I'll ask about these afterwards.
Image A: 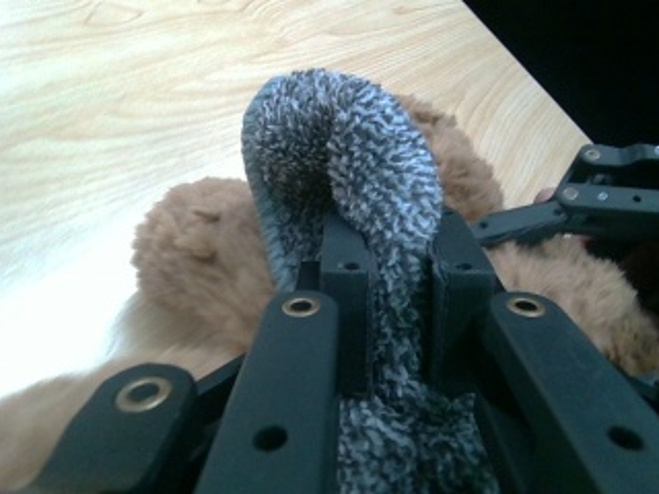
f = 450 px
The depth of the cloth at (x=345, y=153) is ten centimetres.
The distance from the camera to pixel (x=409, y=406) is nine centimetres.
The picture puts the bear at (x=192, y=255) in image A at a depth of fourteen centimetres.
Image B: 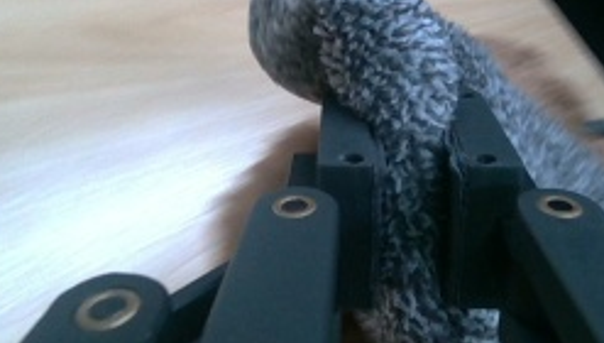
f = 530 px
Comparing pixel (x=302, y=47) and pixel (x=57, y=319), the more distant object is pixel (x=302, y=47).
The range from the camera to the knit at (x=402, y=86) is nine centimetres.
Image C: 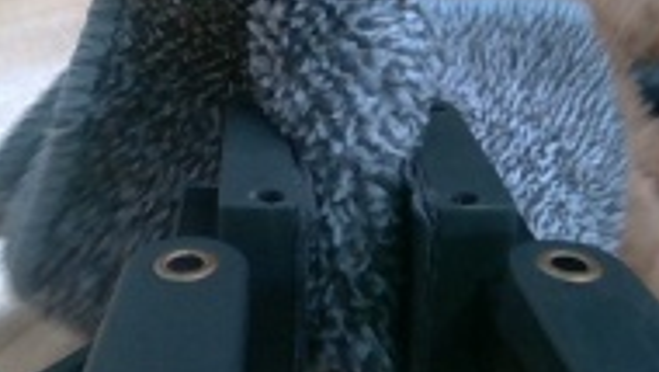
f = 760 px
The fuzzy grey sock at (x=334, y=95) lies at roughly nine centimetres from the camera.
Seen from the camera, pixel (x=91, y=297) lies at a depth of thirteen centimetres.
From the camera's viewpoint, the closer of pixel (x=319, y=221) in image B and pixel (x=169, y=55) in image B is pixel (x=319, y=221) in image B.
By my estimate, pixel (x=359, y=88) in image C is nine centimetres from the camera.
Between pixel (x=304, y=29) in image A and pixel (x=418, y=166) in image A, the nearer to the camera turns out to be pixel (x=418, y=166) in image A.
